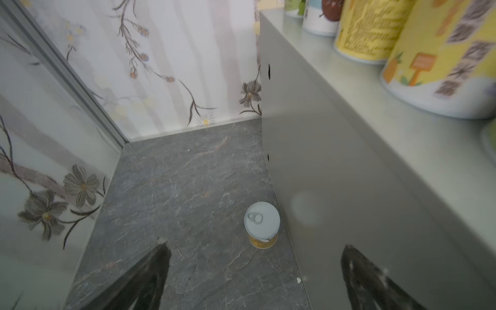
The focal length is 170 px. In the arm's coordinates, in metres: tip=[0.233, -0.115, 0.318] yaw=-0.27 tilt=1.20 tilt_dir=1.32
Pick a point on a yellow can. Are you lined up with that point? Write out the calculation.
Yellow can: at (372, 21)
Spot straight below the gripper: (256, 300)
Error right in the picture ≈ 0.100 m
Error up in the picture ≈ 0.143 m
Picture right, in the arm's axes = (cos(yaw), sin(yaw)) = (cos(-0.27), sin(-0.27)) = (0.964, -0.267)
Picture up, in the arm's axes = (-sin(yaw), cos(yaw)) = (0.267, 0.964)
Move = error right × picture right + error up × picture up = 0.100 × (0.964, -0.267) + 0.143 × (0.267, 0.964) = (0.135, 0.111) m
Goal = tip + move = (0.233, -0.115) + (0.135, 0.111) = (0.368, -0.004) m
Length of the move = √(0.135² + 0.111²) = 0.175 m
Lined up (within 0.02 m)? 0.175 ≥ 0.02, so no
